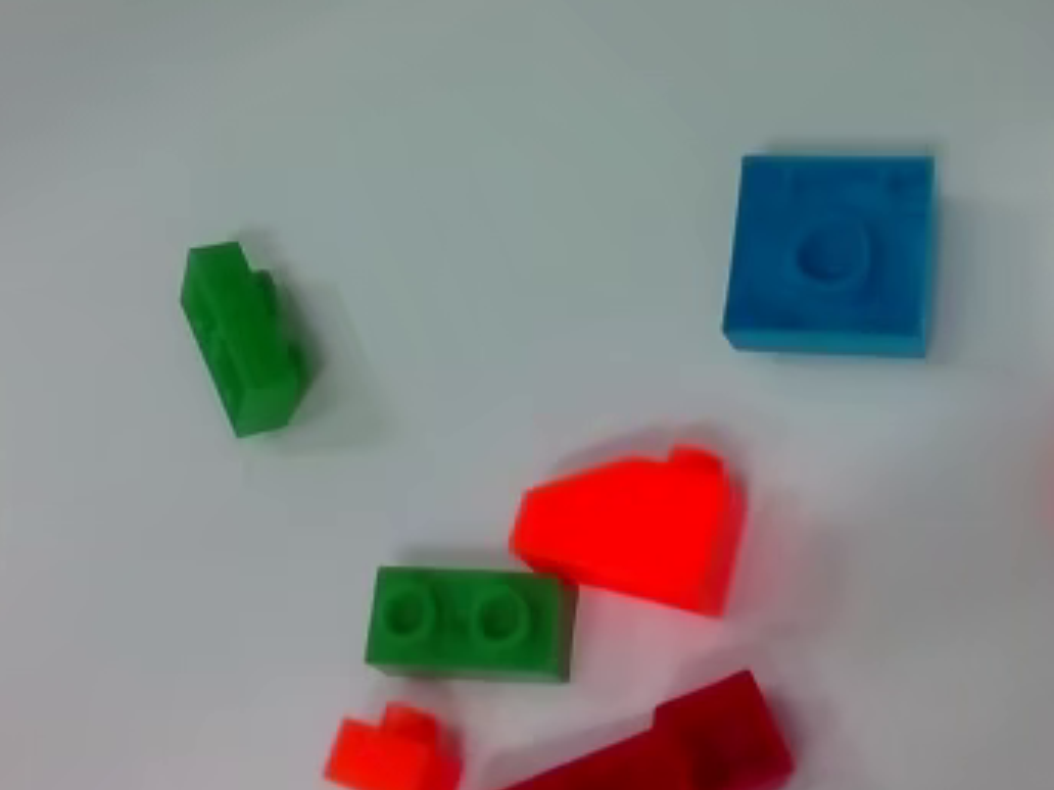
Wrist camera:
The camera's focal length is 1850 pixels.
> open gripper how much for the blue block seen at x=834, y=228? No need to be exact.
That'd be about 3 cm.
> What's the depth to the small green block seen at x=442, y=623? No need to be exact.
Estimated at 29 cm.
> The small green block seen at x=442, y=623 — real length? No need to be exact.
Around 3 cm, longest side.
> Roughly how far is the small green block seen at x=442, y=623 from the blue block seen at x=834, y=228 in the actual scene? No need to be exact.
Best guess: 9 cm.
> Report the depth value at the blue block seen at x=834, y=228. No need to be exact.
It's roughly 30 cm from the lens.
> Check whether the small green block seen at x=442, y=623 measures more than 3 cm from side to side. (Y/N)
N.
